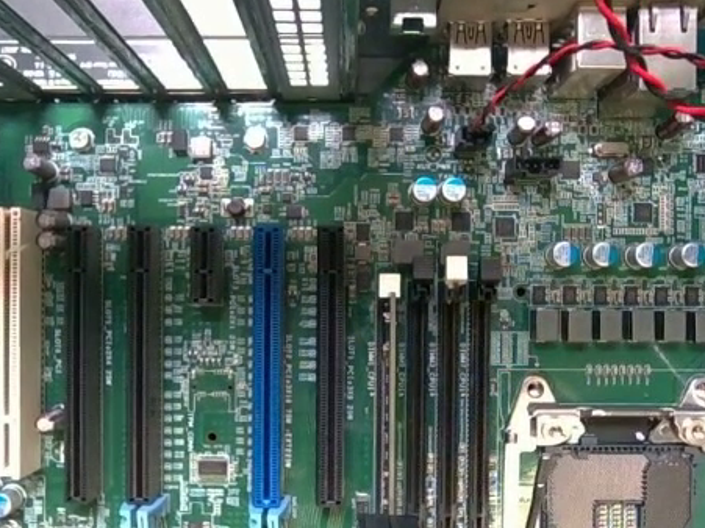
How far is it from the point at column 119, row 225 over to the CPU socket @ column 619, row 510? -> approximately 0.193 m
Can you tell how far the CPU socket @ column 619, row 510 is from the camera? -> approximately 0.201 m
So how far away from us is the point at column 552, row 422 in this picture? -> approximately 0.198 m
How far from the camera would you say the point at column 132, row 61 is? -> approximately 0.179 m
Camera distance of the point at column 549, row 146? -> approximately 0.209 m
